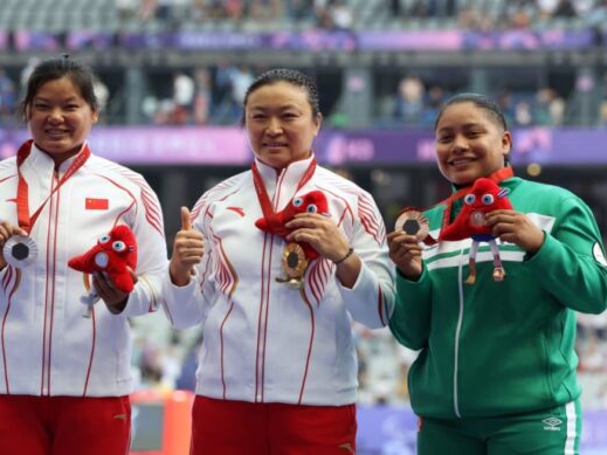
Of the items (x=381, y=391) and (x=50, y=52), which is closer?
(x=381, y=391)

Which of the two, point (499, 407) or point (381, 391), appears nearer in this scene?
point (499, 407)

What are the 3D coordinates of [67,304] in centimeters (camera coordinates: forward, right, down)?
(797, -76, 25)

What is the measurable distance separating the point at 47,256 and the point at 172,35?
44423mm

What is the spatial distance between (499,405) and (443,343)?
372 millimetres

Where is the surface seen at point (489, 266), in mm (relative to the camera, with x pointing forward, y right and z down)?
(7673, 575, 119)

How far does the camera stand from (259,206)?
8.14 metres

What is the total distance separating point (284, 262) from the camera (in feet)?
25.4

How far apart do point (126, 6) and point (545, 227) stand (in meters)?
46.5

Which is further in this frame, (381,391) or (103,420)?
(381,391)

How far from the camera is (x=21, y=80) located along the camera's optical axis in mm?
52834

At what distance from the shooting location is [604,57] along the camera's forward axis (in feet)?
166

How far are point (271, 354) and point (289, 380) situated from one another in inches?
3.9

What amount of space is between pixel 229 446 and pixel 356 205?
36.6 inches

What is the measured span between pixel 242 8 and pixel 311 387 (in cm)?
4523

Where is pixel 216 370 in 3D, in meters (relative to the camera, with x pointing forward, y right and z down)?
(7.91, -0.28, 0.45)

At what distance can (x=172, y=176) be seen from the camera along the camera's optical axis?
56620 millimetres

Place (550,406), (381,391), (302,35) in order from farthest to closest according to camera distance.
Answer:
(302,35)
(381,391)
(550,406)

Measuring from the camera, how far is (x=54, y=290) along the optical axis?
7.97 metres

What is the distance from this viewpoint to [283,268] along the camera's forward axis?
776 centimetres

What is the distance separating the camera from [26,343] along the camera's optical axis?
792 cm

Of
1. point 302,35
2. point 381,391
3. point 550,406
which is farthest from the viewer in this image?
point 302,35

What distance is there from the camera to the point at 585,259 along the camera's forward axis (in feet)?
24.2
